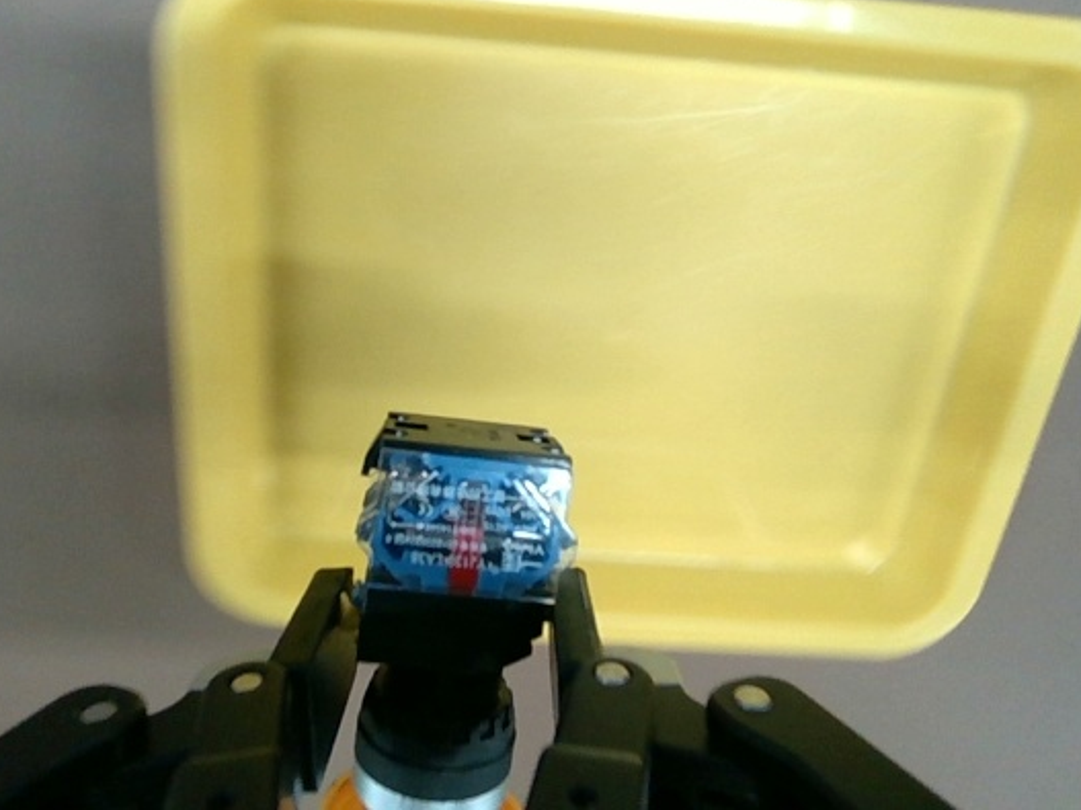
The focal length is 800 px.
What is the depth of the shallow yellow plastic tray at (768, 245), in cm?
29.7
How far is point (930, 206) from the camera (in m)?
0.304
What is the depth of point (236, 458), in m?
0.320
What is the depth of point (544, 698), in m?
0.386
